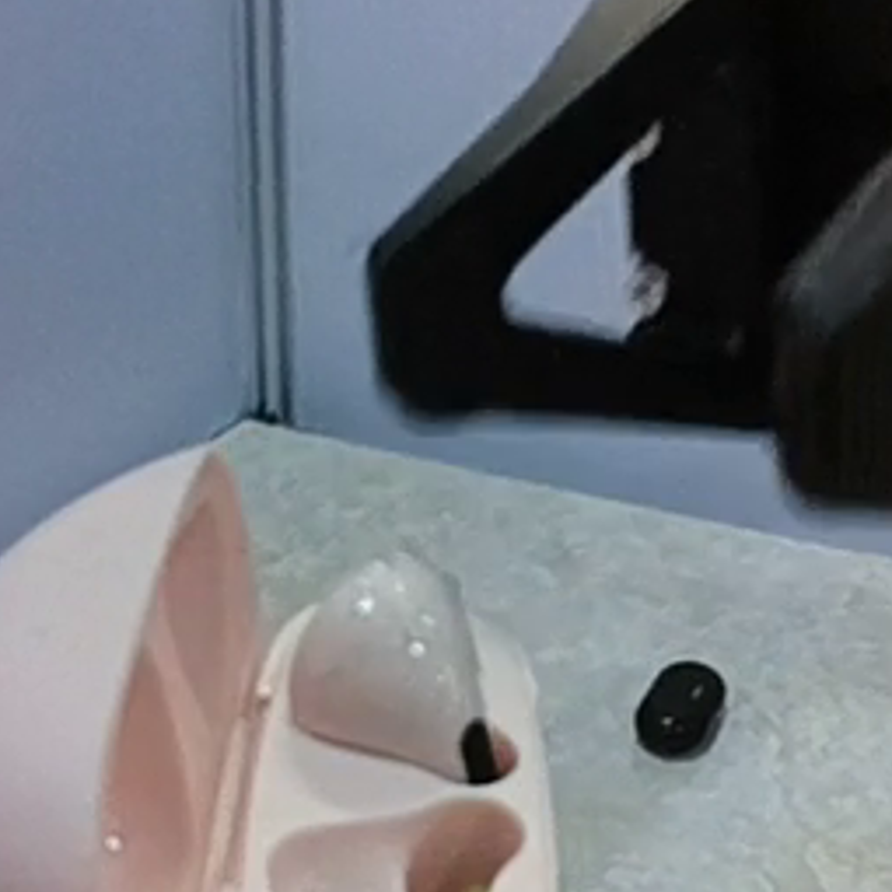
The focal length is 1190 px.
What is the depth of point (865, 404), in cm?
7.8
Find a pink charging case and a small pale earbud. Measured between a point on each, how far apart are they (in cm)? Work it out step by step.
Pink charging case: at (138, 809), depth ≈ 6.4 cm
Small pale earbud: at (386, 676), depth ≈ 7.9 cm
Offset in the image plane ≈ 1.5 cm
Depth offset = 7.9 − 6.4 = 1.5 cm
Distance = √(offset in the image plane² + depth offset²) = √(1.5² + 1.5²) = 2.1 cm
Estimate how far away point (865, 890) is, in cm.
46.9
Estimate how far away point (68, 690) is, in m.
0.061
